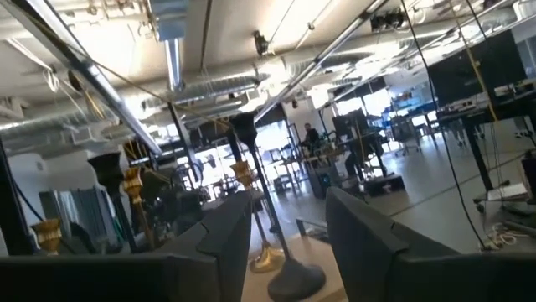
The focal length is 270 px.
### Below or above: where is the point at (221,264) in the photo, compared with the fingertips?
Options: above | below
below

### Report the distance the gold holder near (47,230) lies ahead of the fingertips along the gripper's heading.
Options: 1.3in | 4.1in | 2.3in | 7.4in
7.4in

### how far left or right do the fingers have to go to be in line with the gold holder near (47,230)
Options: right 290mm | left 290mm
left 290mm

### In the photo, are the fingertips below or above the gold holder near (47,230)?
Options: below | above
above

